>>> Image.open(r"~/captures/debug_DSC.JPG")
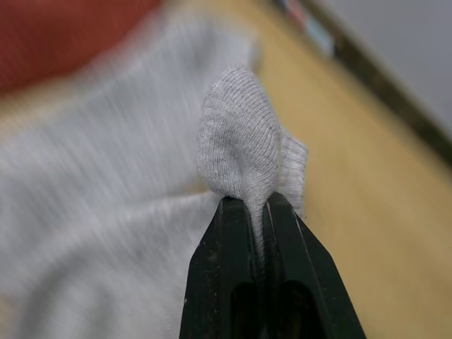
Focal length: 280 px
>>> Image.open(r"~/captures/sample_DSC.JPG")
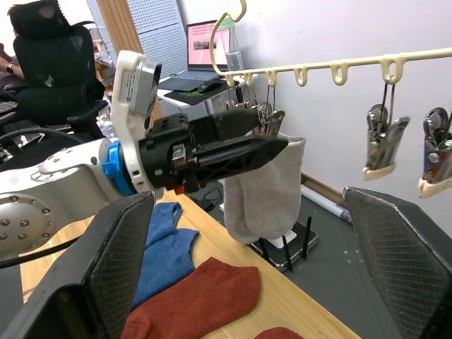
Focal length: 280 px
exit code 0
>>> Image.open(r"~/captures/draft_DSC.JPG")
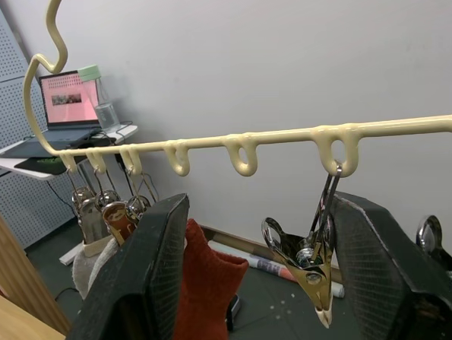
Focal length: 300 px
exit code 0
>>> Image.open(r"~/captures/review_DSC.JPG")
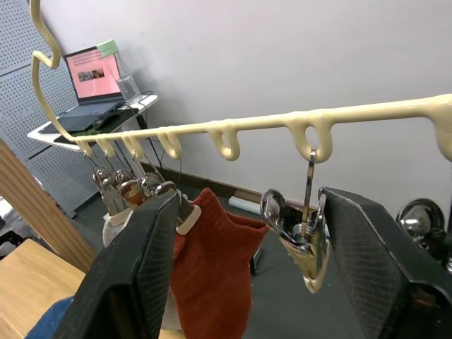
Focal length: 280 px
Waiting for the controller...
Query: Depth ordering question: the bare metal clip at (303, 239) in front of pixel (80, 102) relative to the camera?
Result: yes
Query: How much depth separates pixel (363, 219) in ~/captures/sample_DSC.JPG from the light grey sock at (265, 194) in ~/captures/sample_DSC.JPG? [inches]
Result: 9.0 inches
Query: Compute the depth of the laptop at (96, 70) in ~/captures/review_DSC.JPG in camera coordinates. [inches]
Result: 47.4 inches
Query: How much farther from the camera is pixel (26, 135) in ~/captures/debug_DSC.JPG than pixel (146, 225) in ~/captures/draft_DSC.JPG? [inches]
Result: 2.5 inches
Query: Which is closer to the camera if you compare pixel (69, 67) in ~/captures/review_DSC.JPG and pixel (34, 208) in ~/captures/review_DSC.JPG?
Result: pixel (34, 208) in ~/captures/review_DSC.JPG
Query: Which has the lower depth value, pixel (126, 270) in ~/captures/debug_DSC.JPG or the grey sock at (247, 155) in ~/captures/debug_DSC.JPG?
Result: the grey sock at (247, 155) in ~/captures/debug_DSC.JPG
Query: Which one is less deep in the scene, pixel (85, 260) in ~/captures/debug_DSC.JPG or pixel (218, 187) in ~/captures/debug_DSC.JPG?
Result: pixel (218, 187) in ~/captures/debug_DSC.JPG
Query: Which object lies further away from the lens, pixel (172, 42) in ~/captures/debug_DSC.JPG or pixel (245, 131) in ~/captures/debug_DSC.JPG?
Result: pixel (172, 42) in ~/captures/debug_DSC.JPG
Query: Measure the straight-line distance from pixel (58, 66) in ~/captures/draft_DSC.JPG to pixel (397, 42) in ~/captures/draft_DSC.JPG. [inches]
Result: 29.1 inches
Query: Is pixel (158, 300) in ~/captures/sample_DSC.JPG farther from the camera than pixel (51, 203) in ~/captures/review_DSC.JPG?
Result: no
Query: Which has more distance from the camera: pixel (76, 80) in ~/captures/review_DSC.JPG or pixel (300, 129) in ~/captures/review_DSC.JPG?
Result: pixel (76, 80) in ~/captures/review_DSC.JPG
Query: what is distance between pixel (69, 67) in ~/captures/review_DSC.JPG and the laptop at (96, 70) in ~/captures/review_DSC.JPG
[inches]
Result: 7.6 inches
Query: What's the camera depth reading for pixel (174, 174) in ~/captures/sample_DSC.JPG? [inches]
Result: 8.4 inches
